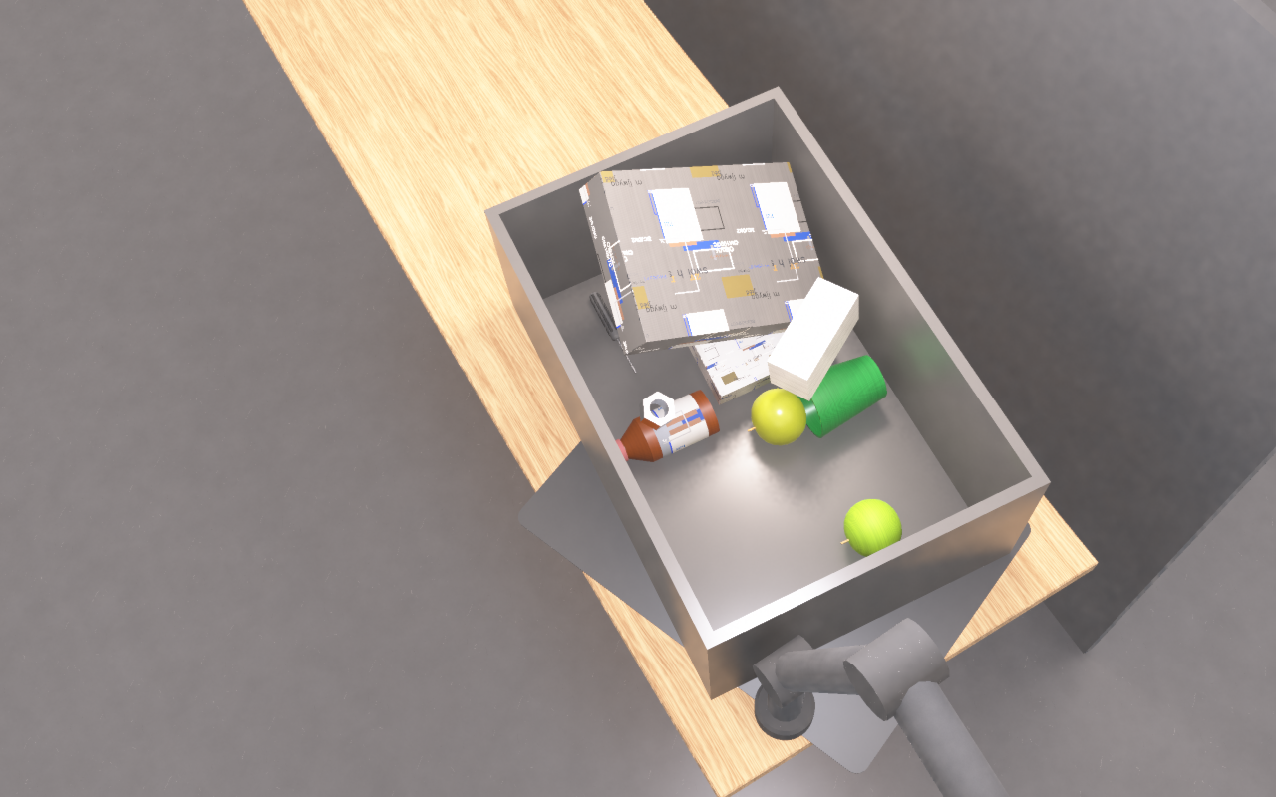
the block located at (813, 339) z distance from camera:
4.8 ft
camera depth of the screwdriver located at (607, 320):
5.5 ft
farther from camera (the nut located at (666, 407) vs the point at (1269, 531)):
the point at (1269, 531)
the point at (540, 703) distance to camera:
7.4 ft
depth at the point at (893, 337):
5.0 ft
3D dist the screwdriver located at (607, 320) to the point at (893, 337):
1.2 ft
